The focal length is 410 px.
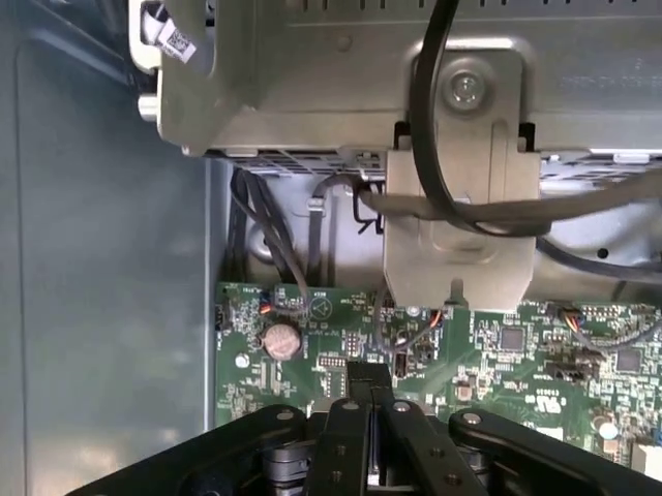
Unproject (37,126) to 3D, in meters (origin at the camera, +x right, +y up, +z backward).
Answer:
(-0.079, 0.034, -0.108)

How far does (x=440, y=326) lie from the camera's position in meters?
0.216

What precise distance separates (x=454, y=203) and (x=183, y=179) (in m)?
0.139

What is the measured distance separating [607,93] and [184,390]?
215 mm

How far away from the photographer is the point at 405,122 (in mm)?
136

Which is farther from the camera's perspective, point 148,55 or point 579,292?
point 579,292

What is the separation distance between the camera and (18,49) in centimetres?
10.4

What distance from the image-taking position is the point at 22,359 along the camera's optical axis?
0.337ft

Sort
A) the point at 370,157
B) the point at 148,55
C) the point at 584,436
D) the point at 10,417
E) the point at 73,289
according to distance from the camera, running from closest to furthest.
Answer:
the point at 148,55 → the point at 10,417 → the point at 73,289 → the point at 370,157 → the point at 584,436

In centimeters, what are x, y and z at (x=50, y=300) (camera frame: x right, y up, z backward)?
(-7.9, -1.3, -11.3)

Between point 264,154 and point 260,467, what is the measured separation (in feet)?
0.357

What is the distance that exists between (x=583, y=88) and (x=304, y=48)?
3.56 inches

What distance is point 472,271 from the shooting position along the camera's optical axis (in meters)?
0.134

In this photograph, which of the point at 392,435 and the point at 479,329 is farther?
the point at 479,329

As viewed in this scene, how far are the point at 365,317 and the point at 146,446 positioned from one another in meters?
0.119

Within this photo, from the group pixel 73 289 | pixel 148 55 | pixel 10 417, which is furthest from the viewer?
pixel 73 289

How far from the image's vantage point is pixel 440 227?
0.134 m

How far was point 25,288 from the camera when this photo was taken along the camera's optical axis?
0.104m

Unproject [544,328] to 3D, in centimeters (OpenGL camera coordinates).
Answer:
(11.1, -3.9, -21.1)

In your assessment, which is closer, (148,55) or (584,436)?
(148,55)

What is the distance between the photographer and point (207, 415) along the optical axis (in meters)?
0.230

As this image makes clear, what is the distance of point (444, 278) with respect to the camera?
135 millimetres

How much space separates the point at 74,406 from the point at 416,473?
0.348 feet
